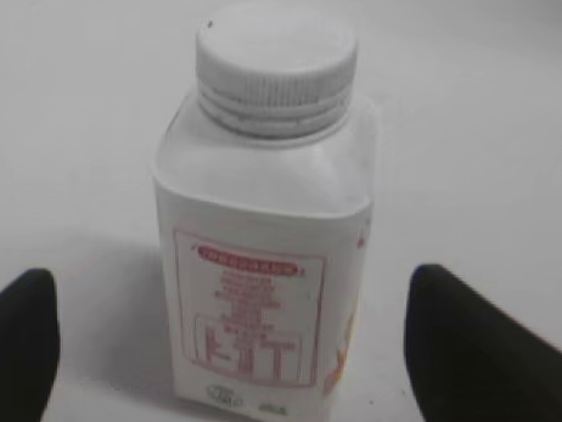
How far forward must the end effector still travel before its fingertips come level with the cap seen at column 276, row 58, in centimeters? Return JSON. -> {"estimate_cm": 2.7}
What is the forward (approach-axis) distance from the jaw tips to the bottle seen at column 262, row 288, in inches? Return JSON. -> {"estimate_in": 1.0}
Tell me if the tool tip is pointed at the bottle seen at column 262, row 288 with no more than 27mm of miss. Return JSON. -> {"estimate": true}
